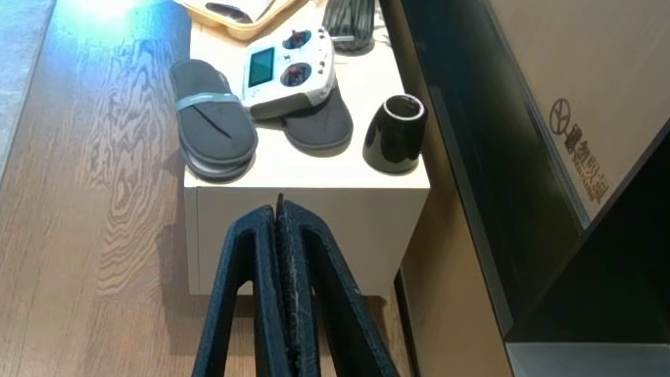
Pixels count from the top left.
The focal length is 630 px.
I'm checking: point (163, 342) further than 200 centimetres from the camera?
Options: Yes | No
No

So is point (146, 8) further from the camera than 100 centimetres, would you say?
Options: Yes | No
Yes

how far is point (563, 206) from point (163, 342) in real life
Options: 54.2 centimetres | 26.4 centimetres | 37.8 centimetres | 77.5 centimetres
77.5 centimetres

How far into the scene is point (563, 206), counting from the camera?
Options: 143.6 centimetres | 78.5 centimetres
78.5 centimetres

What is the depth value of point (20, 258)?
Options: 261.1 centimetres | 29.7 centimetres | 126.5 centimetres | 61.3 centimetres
126.5 centimetres

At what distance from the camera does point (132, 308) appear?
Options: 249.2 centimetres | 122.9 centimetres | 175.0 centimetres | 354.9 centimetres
122.9 centimetres

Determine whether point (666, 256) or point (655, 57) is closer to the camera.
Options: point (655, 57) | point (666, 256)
point (655, 57)

